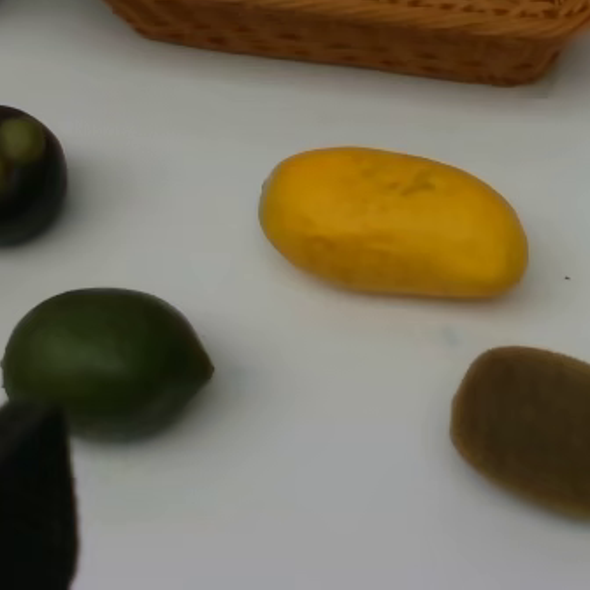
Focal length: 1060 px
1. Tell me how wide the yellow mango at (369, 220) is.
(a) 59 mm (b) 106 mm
a
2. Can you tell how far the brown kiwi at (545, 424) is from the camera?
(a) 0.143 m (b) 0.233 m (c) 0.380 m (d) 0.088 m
c
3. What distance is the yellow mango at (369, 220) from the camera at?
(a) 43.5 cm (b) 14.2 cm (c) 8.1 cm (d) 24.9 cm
a
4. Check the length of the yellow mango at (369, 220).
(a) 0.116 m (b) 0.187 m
a
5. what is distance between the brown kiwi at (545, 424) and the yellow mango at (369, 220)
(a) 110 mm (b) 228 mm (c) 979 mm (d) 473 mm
a
